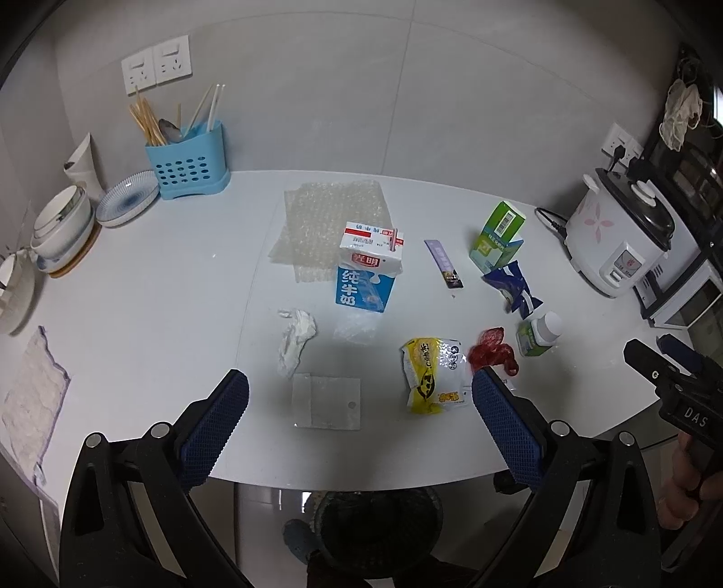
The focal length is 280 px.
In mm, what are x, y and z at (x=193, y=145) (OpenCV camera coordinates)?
(-294, -269, 377)

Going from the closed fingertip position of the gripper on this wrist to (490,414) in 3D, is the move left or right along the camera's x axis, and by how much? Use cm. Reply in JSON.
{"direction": "right", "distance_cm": 4.8}

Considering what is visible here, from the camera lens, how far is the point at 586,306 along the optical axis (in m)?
0.424

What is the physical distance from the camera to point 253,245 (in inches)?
15.97

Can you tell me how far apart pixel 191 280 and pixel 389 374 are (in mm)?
307

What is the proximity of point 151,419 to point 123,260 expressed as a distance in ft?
0.975

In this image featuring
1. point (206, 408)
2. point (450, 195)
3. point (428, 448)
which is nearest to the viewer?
point (206, 408)

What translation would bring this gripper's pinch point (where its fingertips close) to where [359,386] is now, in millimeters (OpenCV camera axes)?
(1, 66, 175)

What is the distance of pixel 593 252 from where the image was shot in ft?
1.345

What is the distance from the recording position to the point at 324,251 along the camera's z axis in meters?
0.411

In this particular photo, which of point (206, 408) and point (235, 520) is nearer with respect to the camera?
point (206, 408)

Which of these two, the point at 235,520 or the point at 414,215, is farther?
the point at 235,520

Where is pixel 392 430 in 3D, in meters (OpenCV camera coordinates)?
(0.037, 0.146, 0.280)

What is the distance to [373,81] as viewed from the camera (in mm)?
376

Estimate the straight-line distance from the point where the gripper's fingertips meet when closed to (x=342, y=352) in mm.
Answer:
200

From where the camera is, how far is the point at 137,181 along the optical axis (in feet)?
1.507

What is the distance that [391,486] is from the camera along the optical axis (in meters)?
0.244

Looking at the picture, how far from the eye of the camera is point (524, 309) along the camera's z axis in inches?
14.85

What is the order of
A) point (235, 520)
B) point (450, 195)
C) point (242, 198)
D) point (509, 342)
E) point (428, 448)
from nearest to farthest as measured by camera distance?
point (428, 448)
point (509, 342)
point (242, 198)
point (450, 195)
point (235, 520)

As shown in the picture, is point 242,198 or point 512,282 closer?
point 512,282

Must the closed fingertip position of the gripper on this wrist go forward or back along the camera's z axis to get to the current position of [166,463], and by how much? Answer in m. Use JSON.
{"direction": "back", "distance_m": 0.081}

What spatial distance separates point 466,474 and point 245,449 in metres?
0.248

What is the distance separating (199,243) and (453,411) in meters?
0.449

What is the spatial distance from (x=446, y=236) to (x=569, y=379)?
323 millimetres

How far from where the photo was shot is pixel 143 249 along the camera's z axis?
1.248ft

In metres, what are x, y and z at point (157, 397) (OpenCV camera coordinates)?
(-0.246, 0.122, 0.259)

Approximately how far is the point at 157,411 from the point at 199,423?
28.1 cm
